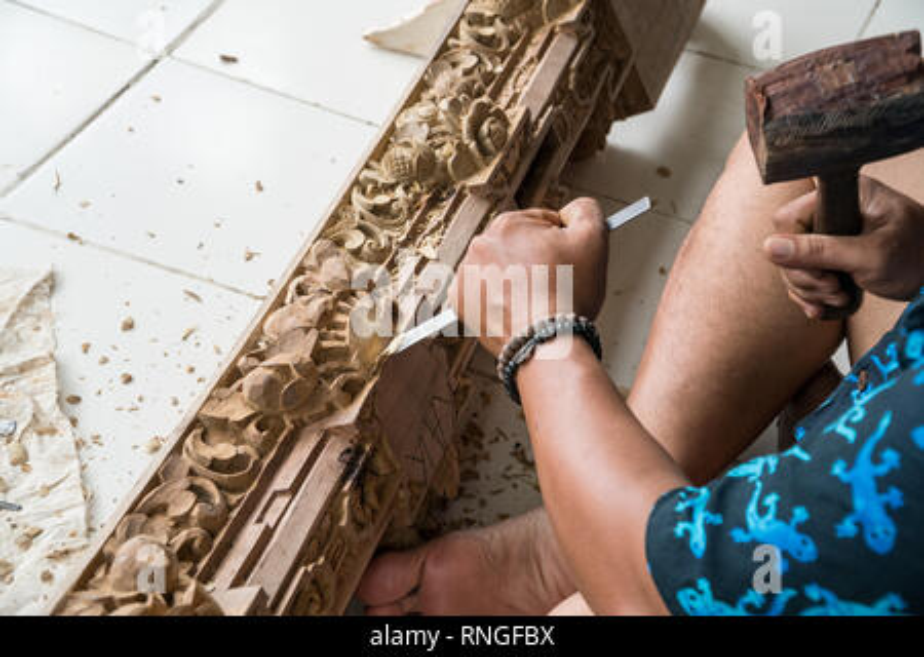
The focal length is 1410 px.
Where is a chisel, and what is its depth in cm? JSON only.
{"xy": [452, 315], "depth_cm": 99.6}
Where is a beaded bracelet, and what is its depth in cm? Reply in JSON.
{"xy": [536, 339], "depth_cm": 90.2}
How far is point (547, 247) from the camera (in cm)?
94.8
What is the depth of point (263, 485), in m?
1.00
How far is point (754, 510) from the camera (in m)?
0.77
